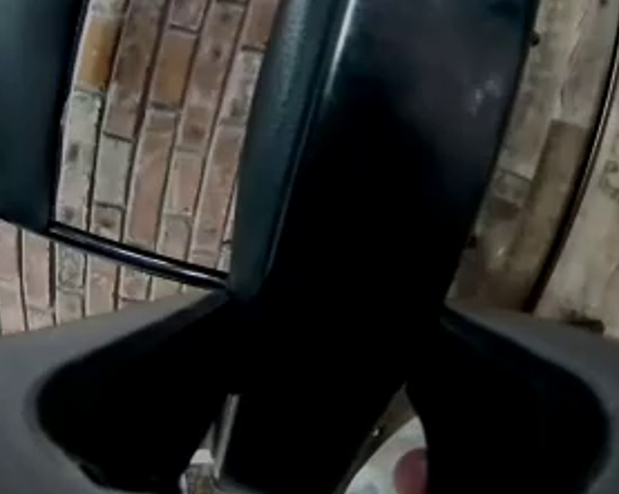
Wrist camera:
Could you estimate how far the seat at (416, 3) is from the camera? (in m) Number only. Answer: 0.056
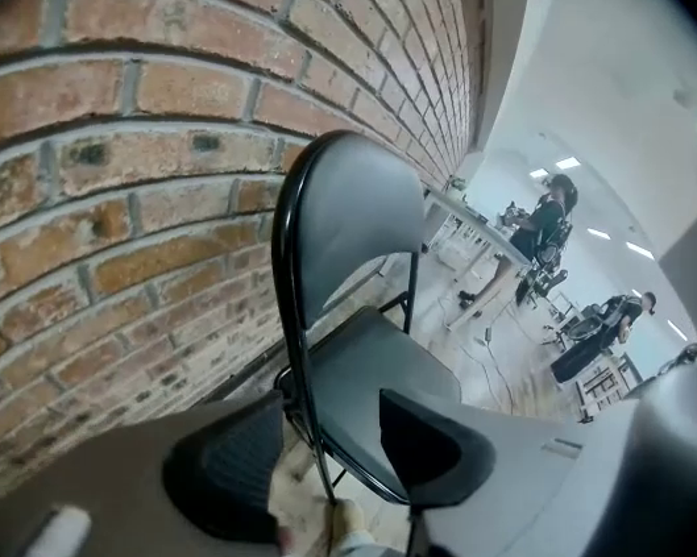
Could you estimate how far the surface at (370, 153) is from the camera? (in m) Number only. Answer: 0.218
